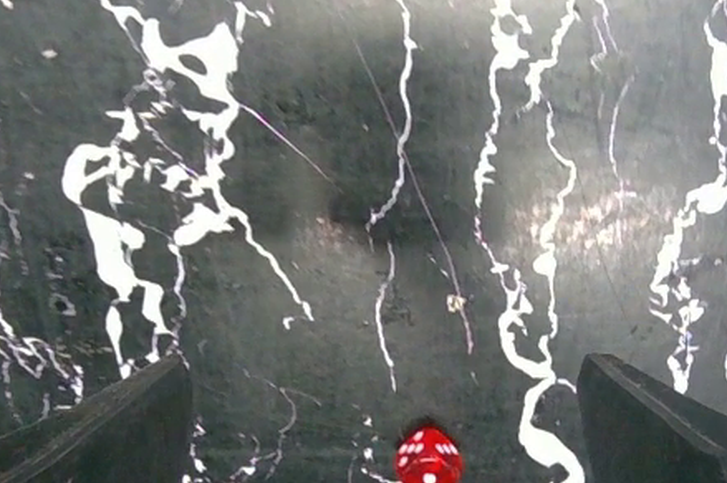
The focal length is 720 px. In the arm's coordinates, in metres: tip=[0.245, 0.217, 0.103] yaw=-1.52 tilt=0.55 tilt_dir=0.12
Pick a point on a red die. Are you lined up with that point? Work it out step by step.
Red die: pixel (428, 452)
Where the gripper would land: (397, 248)
Gap right in the picture ≈ 0.011 m
Gap up in the picture ≈ -0.070 m
Picture right, in the arm's axes = (cos(yaw), sin(yaw)) = (cos(-1.52), sin(-1.52)) = (0.051, -0.999)
Picture up, in the arm's axes = (-sin(yaw), cos(yaw)) = (0.999, 0.051)
Move = gap right * picture right + gap up * picture up = 0.011 * (0.051, -0.999) + (-0.070) * (0.999, 0.051) = (-0.069, -0.015) m
Target = tip + move = (0.245, 0.217) + (-0.069, -0.015) = (0.176, 0.202) m
Length of the move = sqrt((-0.069)^2 + (-0.015)^2) = 0.071 m
Lined up (within 0.02 m)? 0.071 >= 0.02, so no
